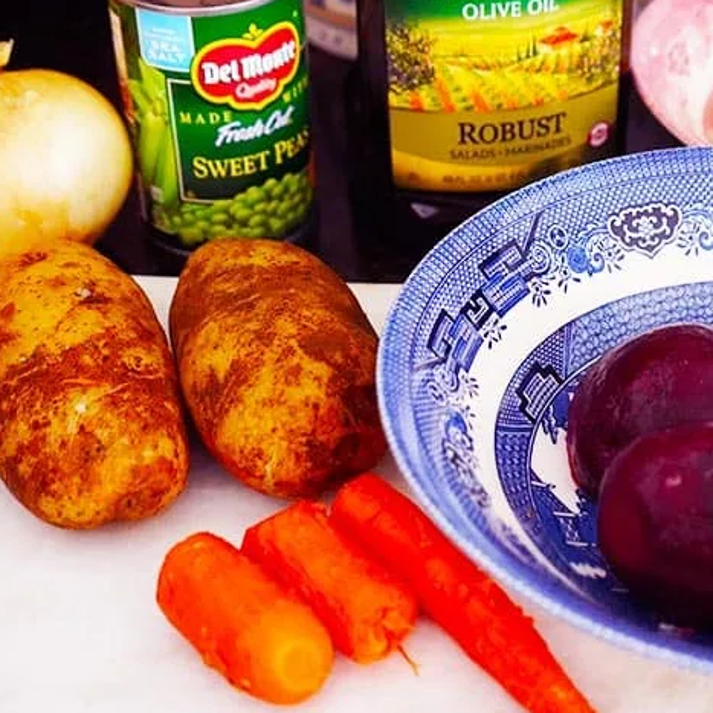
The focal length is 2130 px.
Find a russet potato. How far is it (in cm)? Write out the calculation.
Location: (77, 388)
Endpoints: (34, 254), (119, 519)
Size in pixels = √((119 - 34)² + (519 - 254)²) = 278 px
Real size ≈ 9.1 cm
Distance = focal length · real size / size in pixels = 2130 · 9.1 / 278 = 69.7 cm
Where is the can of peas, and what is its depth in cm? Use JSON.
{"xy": [212, 81], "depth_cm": 76.1}
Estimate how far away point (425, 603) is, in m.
0.678
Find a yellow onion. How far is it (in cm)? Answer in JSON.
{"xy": [17, 161], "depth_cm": 78.3}
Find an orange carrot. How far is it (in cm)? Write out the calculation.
Location: (243, 622)
Endpoints: (168, 553), (318, 689)
Size in pixels = √((318 - 168)² + (689 - 553)²) = 202 px
Real size ≈ 6.2 cm
Distance = focal length · real size / size in pixels = 2130 · 6.2 / 202 = 65.4 cm
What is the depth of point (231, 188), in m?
0.792
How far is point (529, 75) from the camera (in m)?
0.796
